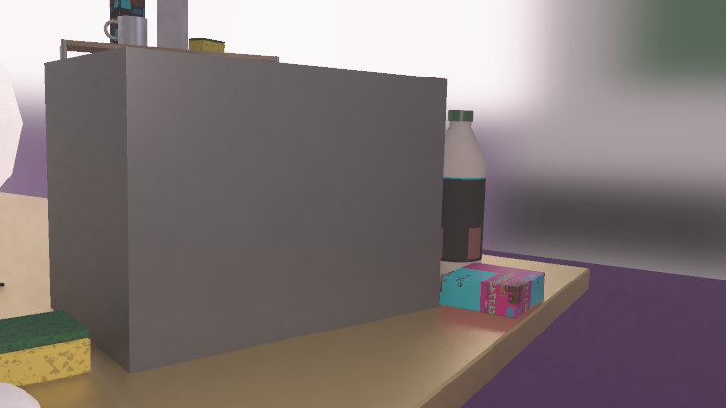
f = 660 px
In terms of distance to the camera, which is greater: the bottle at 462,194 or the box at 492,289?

the bottle

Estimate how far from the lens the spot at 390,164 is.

roughly 58.7cm

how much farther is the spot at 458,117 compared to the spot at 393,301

roughly 18.0cm

